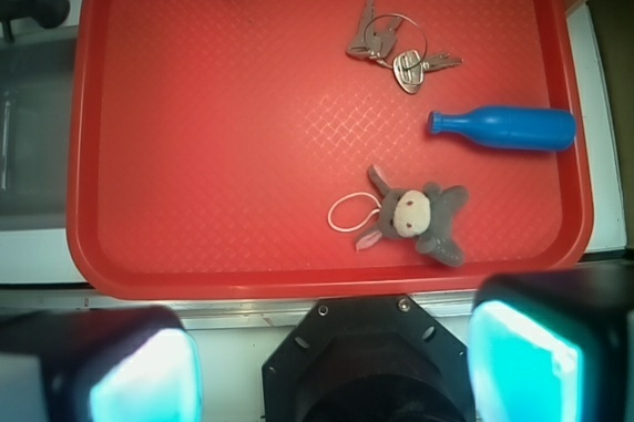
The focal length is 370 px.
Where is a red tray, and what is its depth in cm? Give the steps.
Position in the image: (333, 276)
Endpoints: (71, 124), (578, 102)
Size in the image = √((578 − 71)² + (124 − 102)²) = 507 px
True size ≈ 42.1 cm
Distance = focal length × true size / size in the image = 370 × 42.1 / 507 = 30.7 cm
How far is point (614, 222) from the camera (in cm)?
30.8
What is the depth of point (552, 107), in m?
0.308
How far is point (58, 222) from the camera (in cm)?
30.3
